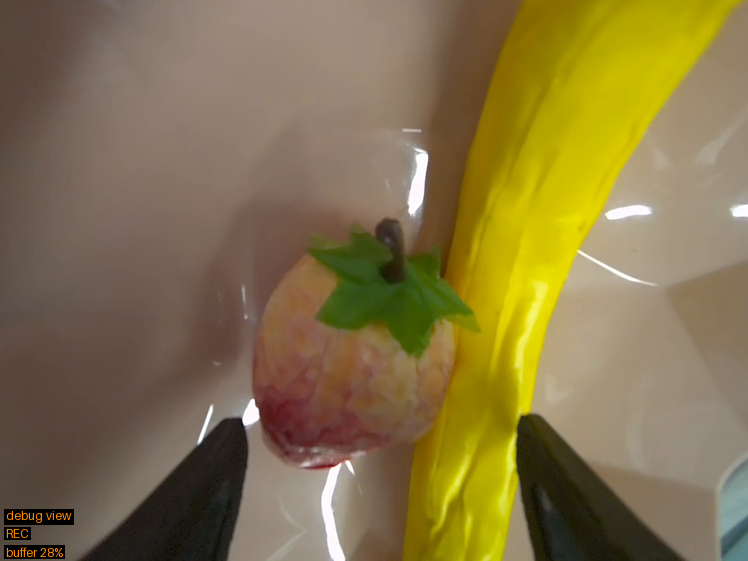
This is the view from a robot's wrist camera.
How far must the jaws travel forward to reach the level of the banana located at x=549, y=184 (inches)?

0.5 inches

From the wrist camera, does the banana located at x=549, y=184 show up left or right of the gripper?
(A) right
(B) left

A

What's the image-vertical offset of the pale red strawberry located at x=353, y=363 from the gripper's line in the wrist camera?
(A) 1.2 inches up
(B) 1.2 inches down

A

